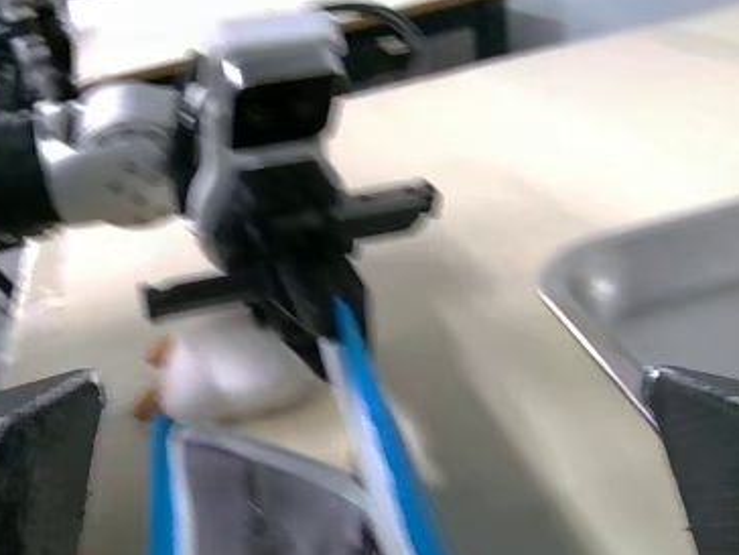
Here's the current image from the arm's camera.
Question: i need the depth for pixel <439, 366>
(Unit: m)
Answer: About 0.354 meters.

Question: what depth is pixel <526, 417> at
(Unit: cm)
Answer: About 31.3 centimeters.

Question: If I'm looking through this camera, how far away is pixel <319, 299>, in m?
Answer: About 0.272 meters.

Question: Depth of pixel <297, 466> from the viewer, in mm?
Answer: About 232 millimeters.

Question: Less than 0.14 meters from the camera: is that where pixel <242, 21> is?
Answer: No.

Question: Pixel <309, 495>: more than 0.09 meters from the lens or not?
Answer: Yes.

